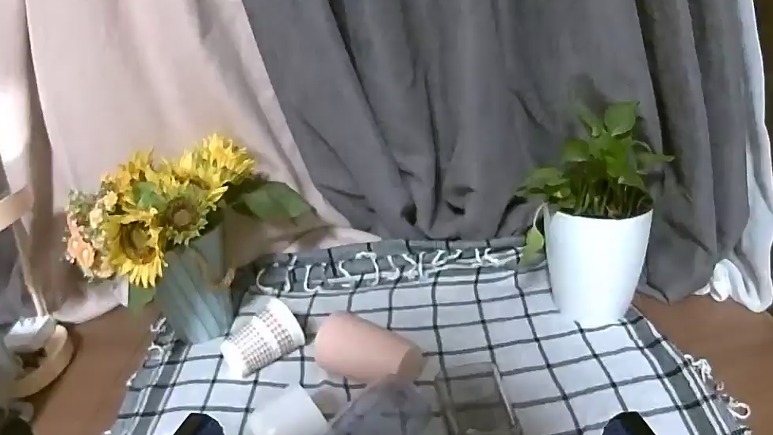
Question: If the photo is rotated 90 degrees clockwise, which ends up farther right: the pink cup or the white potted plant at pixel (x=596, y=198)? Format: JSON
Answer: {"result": "the white potted plant"}

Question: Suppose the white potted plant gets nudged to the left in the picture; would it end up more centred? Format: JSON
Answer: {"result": "yes"}

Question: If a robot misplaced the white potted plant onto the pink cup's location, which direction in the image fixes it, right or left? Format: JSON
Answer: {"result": "right"}

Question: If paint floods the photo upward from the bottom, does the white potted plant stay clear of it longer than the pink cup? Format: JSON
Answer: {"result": "yes"}

